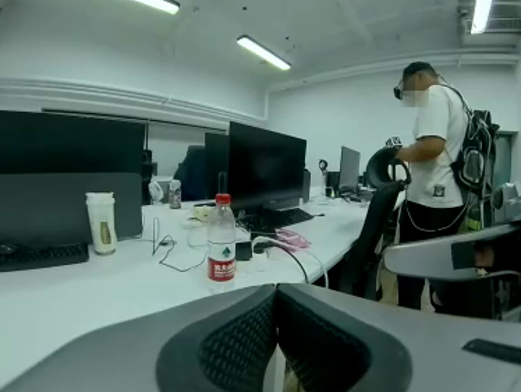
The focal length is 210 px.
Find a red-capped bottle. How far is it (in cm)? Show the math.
Location: (222, 240)
Edges: (221, 191), (221, 282)
Size in pixels = 282 - 191 = 91 px
True size: about 20.5 cm
Distance = focal length * true size / size in pixels = 210 * 20.5 / 91 = 47.3 cm
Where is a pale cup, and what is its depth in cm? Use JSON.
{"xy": [100, 223], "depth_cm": 52.7}
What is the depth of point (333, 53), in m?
3.635
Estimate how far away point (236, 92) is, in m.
4.053
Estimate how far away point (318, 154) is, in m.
3.935
